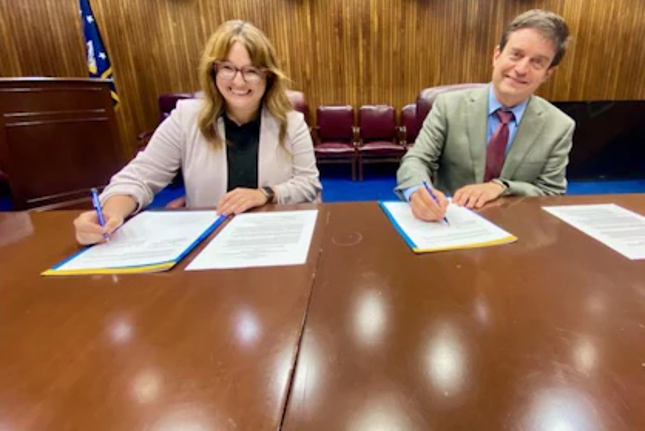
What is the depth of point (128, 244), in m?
0.855
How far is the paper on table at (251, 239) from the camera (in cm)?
84.2
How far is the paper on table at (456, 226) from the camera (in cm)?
89.8
